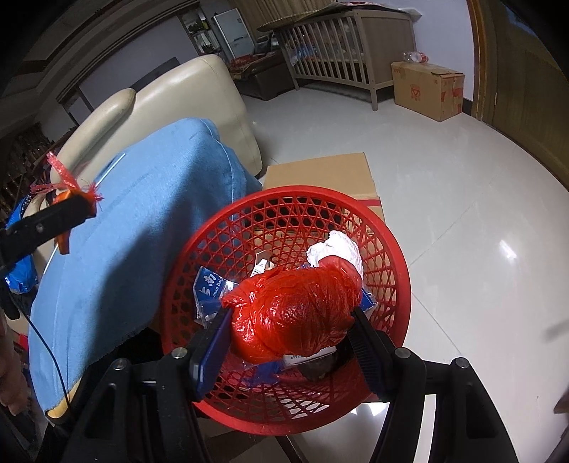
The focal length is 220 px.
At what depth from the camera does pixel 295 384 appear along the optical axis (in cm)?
21.4

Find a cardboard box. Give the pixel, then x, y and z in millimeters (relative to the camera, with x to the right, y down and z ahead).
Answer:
[320, 175], at (68, -154, 425)

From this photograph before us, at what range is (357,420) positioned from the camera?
0.500m

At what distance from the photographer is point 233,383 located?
19.9cm

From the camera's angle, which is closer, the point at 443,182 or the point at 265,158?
the point at 443,182

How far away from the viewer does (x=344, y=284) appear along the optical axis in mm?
110

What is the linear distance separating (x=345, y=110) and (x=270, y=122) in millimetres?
680

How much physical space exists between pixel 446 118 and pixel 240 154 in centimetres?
152.2

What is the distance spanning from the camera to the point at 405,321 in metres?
0.135

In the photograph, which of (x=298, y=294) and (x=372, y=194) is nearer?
(x=298, y=294)

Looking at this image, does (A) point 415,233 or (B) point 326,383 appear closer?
(B) point 326,383

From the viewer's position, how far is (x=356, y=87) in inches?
63.00

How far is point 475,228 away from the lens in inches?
26.49

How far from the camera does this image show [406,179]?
92.7 centimetres

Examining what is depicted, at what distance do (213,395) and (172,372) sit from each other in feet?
0.436

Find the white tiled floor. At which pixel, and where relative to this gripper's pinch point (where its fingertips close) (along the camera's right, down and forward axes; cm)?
(462, 178), offset (90.4, -40.7, 68.4)

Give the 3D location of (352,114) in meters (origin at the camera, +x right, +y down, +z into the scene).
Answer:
(0.505, -1.042, 1.398)

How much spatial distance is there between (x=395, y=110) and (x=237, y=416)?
1906mm

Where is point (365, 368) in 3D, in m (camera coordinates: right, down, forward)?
(0.033, 0.051, 0.080)

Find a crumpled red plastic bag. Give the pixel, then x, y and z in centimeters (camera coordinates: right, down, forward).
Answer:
(295, 313), at (0.4, 2.9, 9.8)
